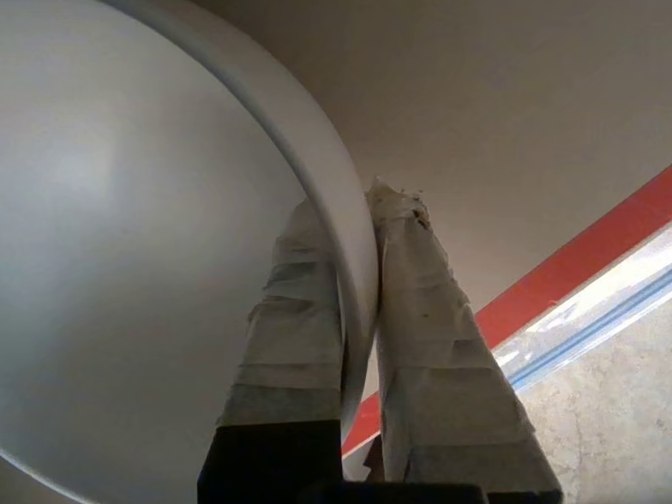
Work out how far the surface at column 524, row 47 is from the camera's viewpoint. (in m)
0.118
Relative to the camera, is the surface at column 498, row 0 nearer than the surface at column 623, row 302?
yes
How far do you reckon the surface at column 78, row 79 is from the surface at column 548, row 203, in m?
0.118
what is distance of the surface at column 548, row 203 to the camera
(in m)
0.127
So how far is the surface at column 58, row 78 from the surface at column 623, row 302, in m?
0.291
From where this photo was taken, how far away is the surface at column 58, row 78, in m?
0.134
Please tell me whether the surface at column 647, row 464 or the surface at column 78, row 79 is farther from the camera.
surface at column 647, row 464
